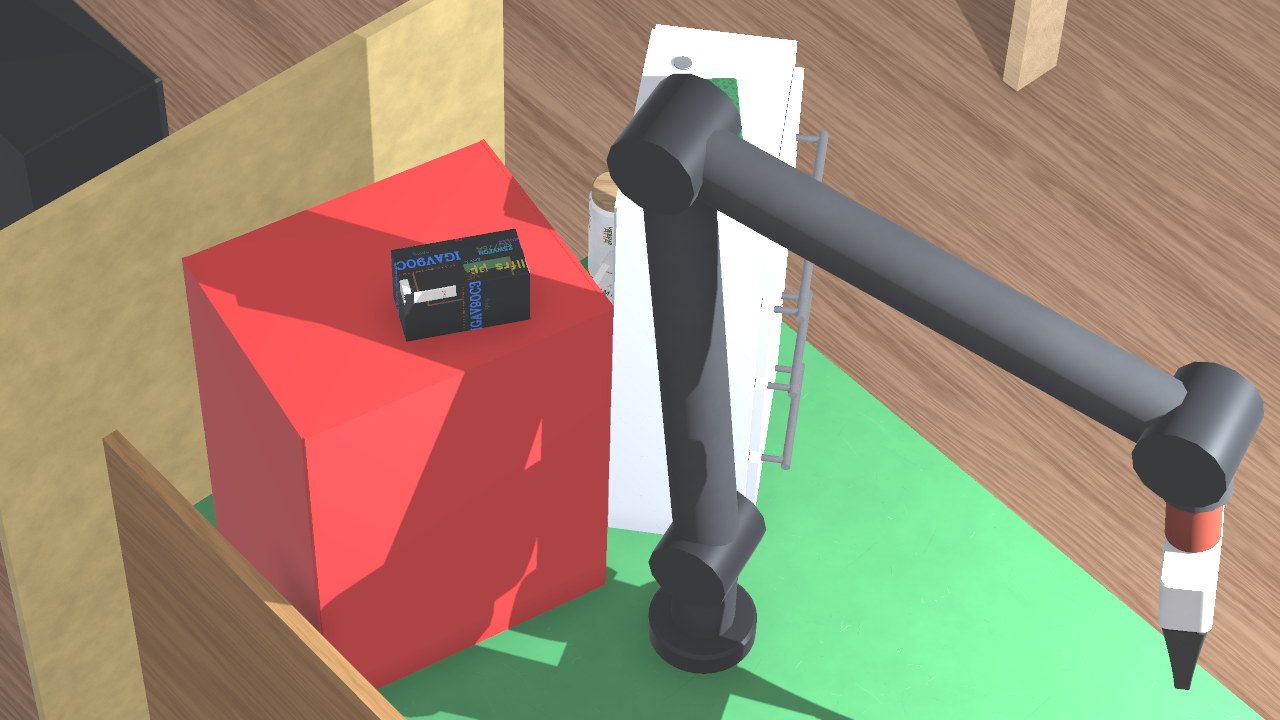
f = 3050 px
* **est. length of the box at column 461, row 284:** 0.14 metres.
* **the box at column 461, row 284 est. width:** 0.09 metres.
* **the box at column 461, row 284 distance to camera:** 3.09 metres.
